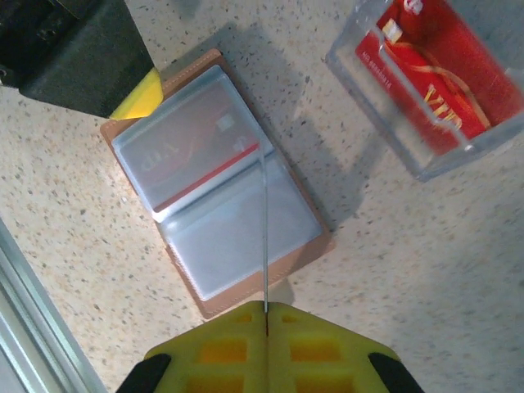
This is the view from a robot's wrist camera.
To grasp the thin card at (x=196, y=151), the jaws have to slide left.
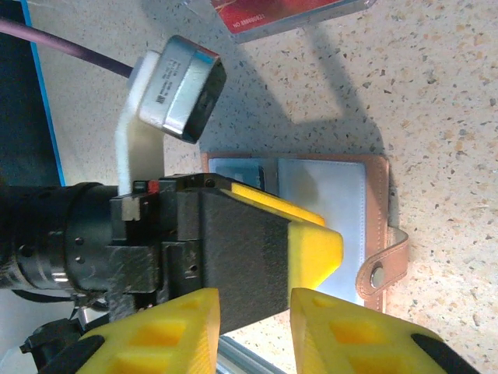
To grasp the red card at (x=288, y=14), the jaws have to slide right.
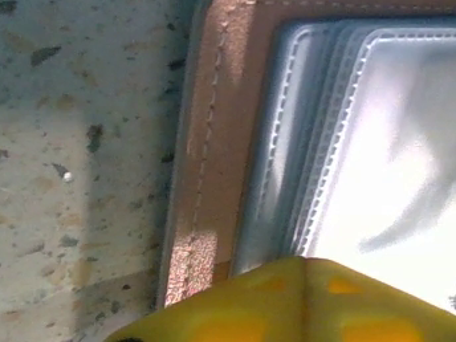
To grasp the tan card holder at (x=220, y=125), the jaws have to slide left.
